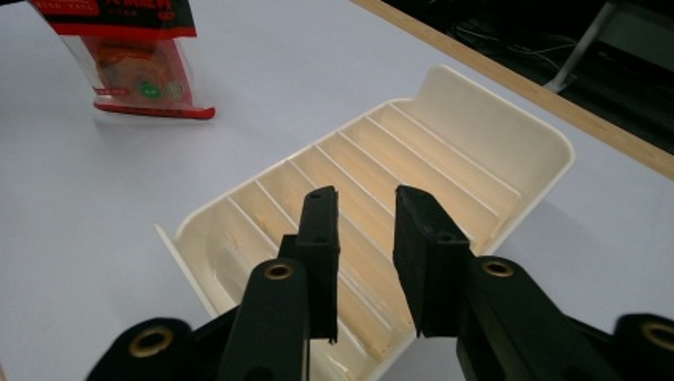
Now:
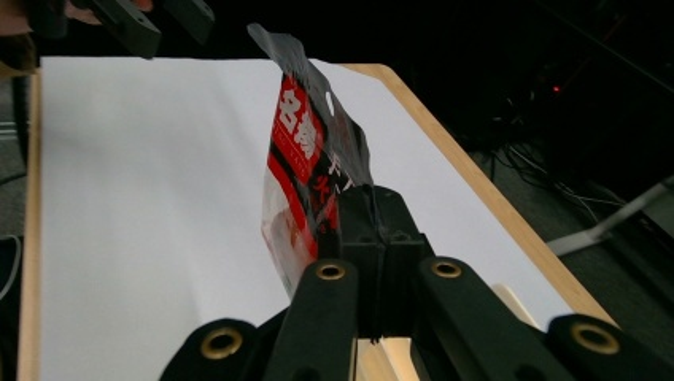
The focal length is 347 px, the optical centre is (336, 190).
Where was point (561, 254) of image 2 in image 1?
hidden
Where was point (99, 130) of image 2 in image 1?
out of view
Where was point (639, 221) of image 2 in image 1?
[598, 54]
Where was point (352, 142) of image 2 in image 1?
moved
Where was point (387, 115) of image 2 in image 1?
out of view
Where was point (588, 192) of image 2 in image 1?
[544, 44]
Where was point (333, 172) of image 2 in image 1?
moved
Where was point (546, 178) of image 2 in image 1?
[499, 45]
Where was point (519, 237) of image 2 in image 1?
[465, 61]
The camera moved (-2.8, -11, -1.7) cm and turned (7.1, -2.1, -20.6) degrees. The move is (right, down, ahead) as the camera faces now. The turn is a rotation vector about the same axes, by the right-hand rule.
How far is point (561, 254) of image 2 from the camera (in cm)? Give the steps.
In image 1: hidden, so can't triangulate
Depth ≈ 144.3 cm
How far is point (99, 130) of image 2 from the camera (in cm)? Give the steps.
In image 1: out of view, so can't triangulate
Depth ≈ 39.2 cm
